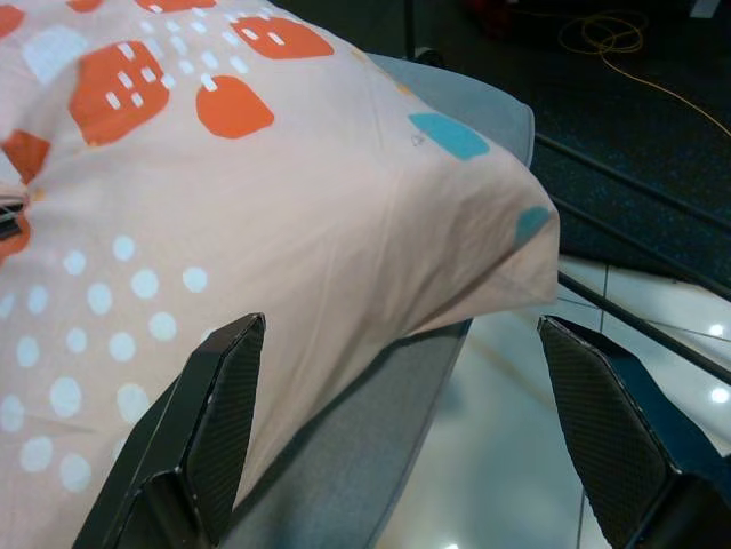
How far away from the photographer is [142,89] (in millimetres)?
270

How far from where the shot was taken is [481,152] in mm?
312

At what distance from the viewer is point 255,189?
23.4cm

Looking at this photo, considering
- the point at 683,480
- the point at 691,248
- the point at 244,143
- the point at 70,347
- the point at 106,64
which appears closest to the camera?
the point at 683,480

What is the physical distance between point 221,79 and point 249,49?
3.9cm

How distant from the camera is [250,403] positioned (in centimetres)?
9.9

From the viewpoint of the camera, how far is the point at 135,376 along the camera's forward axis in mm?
196

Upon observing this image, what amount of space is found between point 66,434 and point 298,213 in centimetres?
13.6

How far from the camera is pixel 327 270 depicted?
232mm

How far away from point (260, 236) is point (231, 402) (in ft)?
0.479

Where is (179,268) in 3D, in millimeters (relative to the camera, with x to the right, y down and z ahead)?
(-86, 0, 211)

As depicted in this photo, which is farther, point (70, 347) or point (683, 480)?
point (70, 347)

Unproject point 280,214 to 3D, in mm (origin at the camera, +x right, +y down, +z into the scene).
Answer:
(-44, -26, 230)

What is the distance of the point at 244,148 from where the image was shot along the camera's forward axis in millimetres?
248

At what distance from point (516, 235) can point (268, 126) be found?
0.573 feet

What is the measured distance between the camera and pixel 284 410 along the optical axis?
24.1 centimetres

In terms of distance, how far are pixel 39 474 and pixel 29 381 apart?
0.037 meters

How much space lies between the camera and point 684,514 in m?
0.067

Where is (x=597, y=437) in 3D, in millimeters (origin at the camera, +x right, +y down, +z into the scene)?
(43, 32, 87)

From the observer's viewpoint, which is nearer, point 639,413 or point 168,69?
point 639,413

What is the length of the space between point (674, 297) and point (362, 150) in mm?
813

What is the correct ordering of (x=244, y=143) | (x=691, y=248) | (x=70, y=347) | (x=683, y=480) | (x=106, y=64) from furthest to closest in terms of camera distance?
1. (x=691, y=248)
2. (x=106, y=64)
3. (x=244, y=143)
4. (x=70, y=347)
5. (x=683, y=480)

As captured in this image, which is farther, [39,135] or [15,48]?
[15,48]
